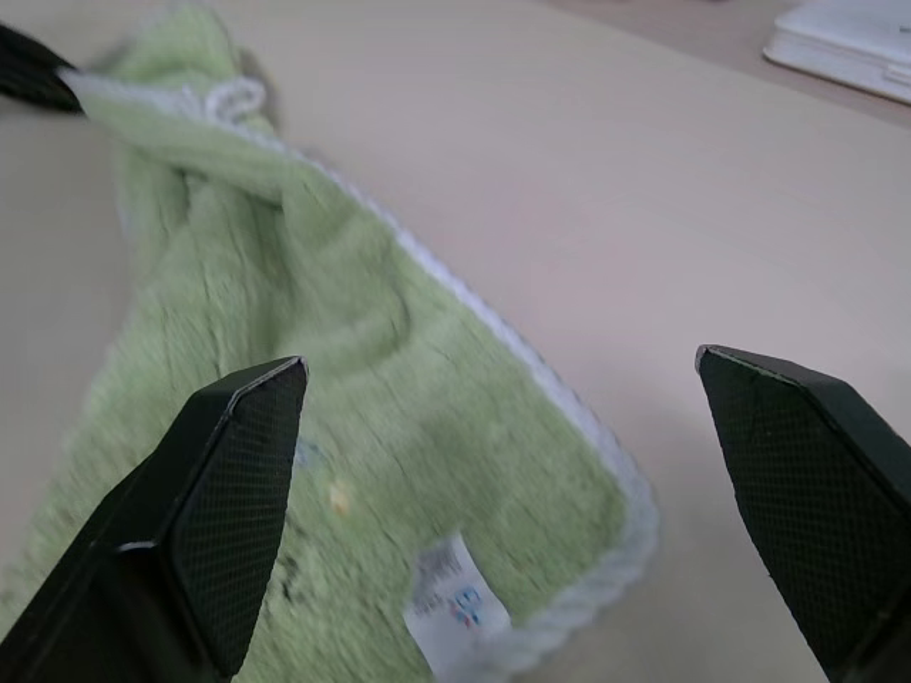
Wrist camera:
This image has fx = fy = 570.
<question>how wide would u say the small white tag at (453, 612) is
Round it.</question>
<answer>2 cm</answer>
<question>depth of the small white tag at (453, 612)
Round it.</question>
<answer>14 cm</answer>
